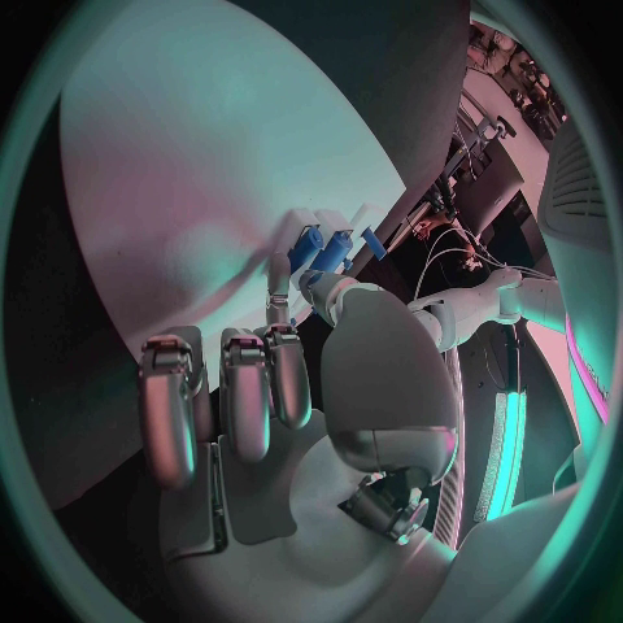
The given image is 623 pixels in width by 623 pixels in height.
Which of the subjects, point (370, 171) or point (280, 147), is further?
point (370, 171)

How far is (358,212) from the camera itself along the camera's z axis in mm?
187

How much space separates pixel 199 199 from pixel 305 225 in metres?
0.067

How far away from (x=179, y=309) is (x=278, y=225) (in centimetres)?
7.8

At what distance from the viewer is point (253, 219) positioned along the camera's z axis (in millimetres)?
91

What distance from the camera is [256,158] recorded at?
6.3cm

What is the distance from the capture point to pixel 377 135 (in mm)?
103

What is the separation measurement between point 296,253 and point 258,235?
0.028 m

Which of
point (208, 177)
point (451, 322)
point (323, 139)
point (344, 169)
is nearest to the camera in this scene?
point (208, 177)

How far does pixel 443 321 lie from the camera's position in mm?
301

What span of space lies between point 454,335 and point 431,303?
78 millimetres

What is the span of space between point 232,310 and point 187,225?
0.094m

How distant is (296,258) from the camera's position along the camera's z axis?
4.77 inches

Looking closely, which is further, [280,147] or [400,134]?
[400,134]

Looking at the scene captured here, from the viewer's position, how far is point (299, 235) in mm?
113

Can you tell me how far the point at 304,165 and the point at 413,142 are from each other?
7.00 inches

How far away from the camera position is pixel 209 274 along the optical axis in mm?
95

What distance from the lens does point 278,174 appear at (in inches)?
3.09

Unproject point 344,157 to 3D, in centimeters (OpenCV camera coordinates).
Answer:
(2.6, -8.3, 10.0)

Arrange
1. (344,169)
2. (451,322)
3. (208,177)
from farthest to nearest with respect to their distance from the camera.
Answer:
(451,322) > (344,169) > (208,177)

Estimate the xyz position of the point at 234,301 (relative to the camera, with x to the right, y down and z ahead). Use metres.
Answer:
(-0.061, -0.006, 0.140)

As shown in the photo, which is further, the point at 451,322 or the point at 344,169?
the point at 451,322

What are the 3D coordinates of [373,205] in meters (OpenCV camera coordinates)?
(0.088, -0.110, 0.206)
